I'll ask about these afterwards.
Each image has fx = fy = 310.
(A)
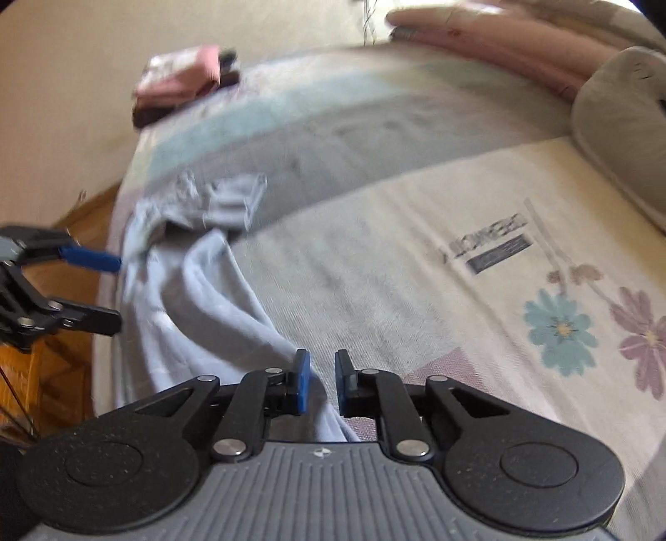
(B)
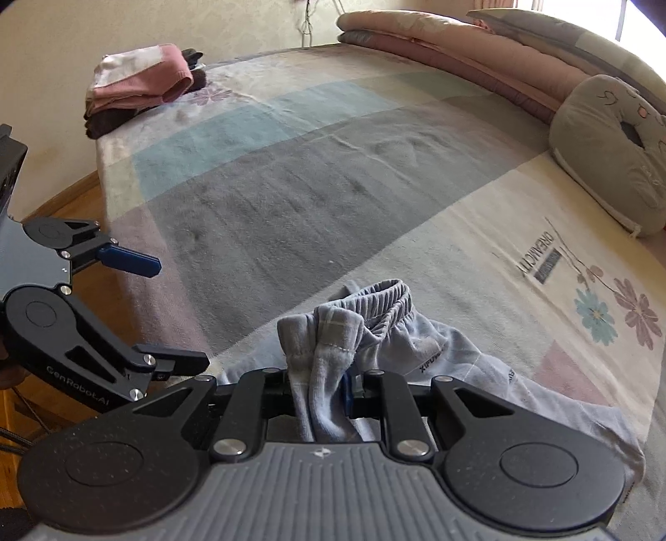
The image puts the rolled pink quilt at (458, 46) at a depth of 623 mm.
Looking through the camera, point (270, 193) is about 326 mm away.
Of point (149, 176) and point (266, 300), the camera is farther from point (149, 176).
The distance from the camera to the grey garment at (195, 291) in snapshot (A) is 231 mm.
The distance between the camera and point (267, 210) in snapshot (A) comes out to 293 mm.
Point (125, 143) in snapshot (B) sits 442 mm from the camera.
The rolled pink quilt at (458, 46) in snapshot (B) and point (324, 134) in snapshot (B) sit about 642 mm from each other.
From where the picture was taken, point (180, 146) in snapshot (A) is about 464 mm away.
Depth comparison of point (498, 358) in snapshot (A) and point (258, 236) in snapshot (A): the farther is point (258, 236) in snapshot (A).
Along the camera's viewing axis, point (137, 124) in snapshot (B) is 491 mm out.
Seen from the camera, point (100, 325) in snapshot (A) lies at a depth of 160 mm.
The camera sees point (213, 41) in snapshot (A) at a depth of 1074 mm.
